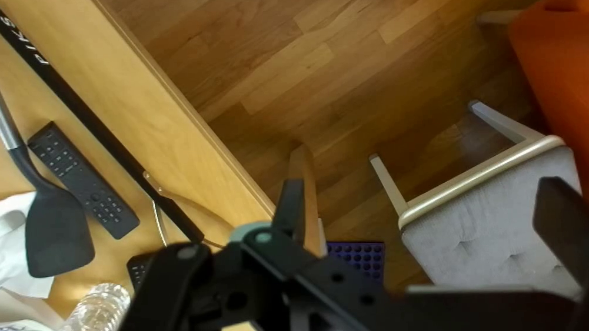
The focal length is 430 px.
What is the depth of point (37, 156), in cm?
58.1
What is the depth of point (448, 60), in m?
1.38
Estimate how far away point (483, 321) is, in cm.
8.7
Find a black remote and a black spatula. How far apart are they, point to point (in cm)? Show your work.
Black remote: pixel (49, 143), depth: about 57.7 cm
Black spatula: pixel (59, 248), depth: about 59.7 cm
Offset across the image: about 14.7 cm
Depth offset = 59.7 - 57.7 = 2.0 cm
Distance = sqrt(offset across the image^2 + depth offset^2) = sqrt(14.7^2 + 2.0^2) = 14.8 cm
